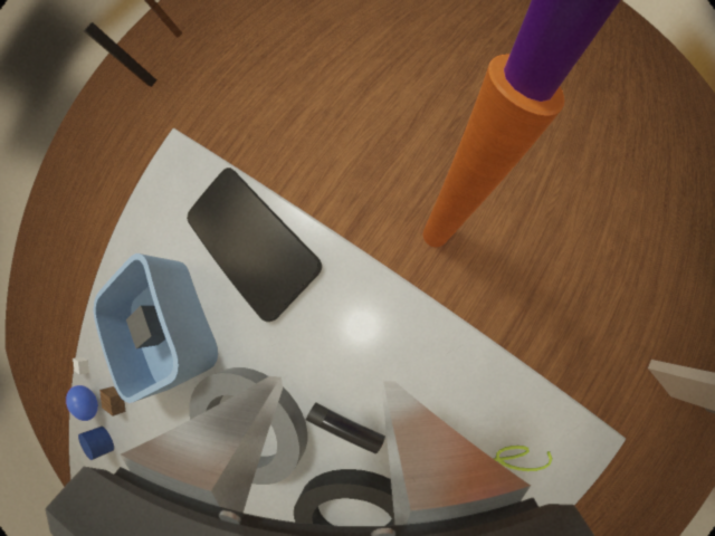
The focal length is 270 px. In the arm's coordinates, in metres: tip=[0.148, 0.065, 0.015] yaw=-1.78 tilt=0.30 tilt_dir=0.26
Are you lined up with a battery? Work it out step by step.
Battery: pixel (345, 428)
Spot straight below the gripper: (358, 347)
Gap right in the image ≈ -0.006 m
Gap up in the image ≈ -0.066 m
Image right, in the arm's axes = (cos(yaw), sin(yaw)) = (cos(-1.78), sin(-1.78)) = (-0.208, -0.978)
Image up, in the arm's axes = (-sin(yaw), cos(yaw)) = (0.978, -0.208)
Move = gap right × image right + gap up × image up = -0.006 × (-0.208, -0.978) + (-0.066) × (0.978, -0.208) = (-0.063, 0.020) m
Goal = tip + move = (0.148, 0.065) + (-0.063, 0.020) = (0.085, 0.085) m
Distance to move = √((-0.063)² + 0.020²) = 0.066 m
Lined up (within 0.02 m)? 0.066 ≥ 0.02, so no
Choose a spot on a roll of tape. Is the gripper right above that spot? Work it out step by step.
Roll of tape: pixel (283, 422)
Spot straight below the gripper: (358, 347)
Gap right in the image ≈ -0.057 m
Gap up in the image ≈ -0.064 m
Image right, in the arm's axes = (cos(yaw), sin(yaw)) = (cos(-1.78), sin(-1.78)) = (-0.208, -0.978)
Image up, in the arm's axes = (-sin(yaw), cos(yaw)) = (0.978, -0.208)
Move = gap right × image right + gap up × image up = -0.057 × (-0.208, -0.978) + (-0.064) × (0.978, -0.208) = (-0.051, 0.069) m
Goal = tip + move = (0.148, 0.065) + (-0.051, 0.069) = (0.097, 0.134) m
Distance to move = √((-0.051)² + 0.069²) = 0.086 m
Lined up (within 0.02 m)? 0.086 ≥ 0.02, so no
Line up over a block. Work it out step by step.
Block: pixel (145, 327)
Spot straight below the gripper: (358, 347)
Gap right in the image ≈ -0.201 m
Gap up in the image ≈ 0.000 m
Image right, in the arm's axes = (cos(yaw), sin(yaw)) = (cos(-1.78), sin(-1.78)) = (-0.208, -0.978)
Image up, in the arm's axes = (-sin(yaw), cos(yaw)) = (0.978, -0.208)
Move = gap right × image right + gap up × image up = -0.201 × (-0.208, -0.978) + 0.000 × (0.978, -0.208) = (0.042, 0.197) m
Goal = tip + move = (0.148, 0.065) + (0.042, 0.197) = (0.190, 0.262) m
Distance to move = √(0.042² + 0.197²) = 0.201 m
Already lined up (within 0.02 m)? 0.201 ≥ 0.02, so no
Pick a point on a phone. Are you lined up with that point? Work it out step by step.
Phone: pixel (253, 245)
Spot straight below the gripper: (358, 347)
Gap right in the image ≈ -0.093 m
Gap up in the image ≈ 0.082 m
Image right, in the arm's axes = (cos(yaw), sin(yaw)) = (cos(-1.78), sin(-1.78)) = (-0.208, -0.978)
Image up, in the arm's axes = (-sin(yaw), cos(yaw)) = (0.978, -0.208)
Move = gap right × image right + gap up × image up = -0.093 × (-0.208, -0.978) + 0.082 × (0.978, -0.208) = (0.100, 0.074) m
Goal = tip + move = (0.148, 0.065) + (0.100, 0.074) = (0.248, 0.139) m
Distance to move = √(0.100² + 0.074²) = 0.124 m
Lined up (within 0.02 m)? 0.124 ≥ 0.02, so no
